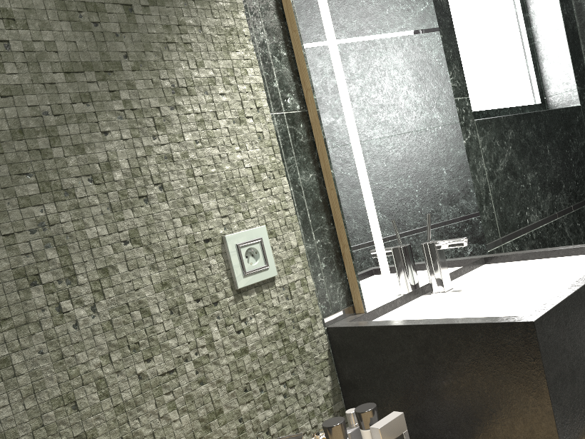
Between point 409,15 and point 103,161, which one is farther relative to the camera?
point 409,15

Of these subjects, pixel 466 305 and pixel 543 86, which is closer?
pixel 466 305

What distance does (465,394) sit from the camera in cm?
137

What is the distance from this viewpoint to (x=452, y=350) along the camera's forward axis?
1.37m

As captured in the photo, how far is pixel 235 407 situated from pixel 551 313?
74 cm

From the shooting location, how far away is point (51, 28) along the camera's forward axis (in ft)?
4.31

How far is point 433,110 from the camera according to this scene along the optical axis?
6.72 ft

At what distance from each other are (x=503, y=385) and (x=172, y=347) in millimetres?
712

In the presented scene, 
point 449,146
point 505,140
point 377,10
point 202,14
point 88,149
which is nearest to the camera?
point 88,149

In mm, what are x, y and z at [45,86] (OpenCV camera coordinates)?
(-462, -253, 1293)

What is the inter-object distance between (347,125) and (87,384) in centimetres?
93

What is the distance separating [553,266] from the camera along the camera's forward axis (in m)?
1.93

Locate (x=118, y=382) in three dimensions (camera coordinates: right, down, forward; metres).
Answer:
(-0.34, 0.32, 1.30)

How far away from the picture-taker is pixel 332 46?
1.76m

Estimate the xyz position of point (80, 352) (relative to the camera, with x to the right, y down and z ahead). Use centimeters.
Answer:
(-39, 25, 127)

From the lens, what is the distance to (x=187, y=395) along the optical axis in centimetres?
139

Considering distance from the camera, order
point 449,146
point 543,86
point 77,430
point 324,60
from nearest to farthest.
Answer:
point 77,430
point 324,60
point 449,146
point 543,86

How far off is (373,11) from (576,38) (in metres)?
1.71

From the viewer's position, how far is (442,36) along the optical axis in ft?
7.30

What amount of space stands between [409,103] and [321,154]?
16.8 inches

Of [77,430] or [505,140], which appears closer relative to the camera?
[77,430]

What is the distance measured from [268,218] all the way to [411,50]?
819mm

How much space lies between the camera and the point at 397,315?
1.71 m
